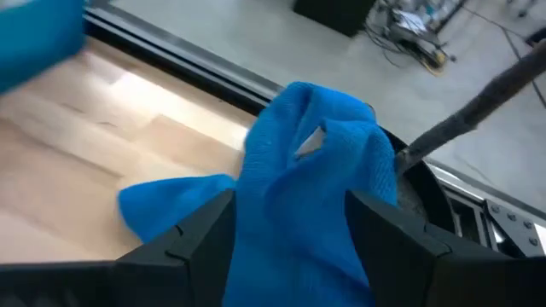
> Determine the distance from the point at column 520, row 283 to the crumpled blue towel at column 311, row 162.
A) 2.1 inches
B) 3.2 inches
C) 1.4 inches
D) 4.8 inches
B)
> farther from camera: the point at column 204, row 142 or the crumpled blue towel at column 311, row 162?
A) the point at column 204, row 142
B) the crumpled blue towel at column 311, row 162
A)
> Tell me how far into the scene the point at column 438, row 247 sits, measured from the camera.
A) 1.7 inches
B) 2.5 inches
B)
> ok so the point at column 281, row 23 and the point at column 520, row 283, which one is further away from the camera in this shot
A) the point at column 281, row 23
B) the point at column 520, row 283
A)
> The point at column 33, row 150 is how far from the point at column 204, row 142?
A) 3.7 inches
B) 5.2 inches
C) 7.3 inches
B)
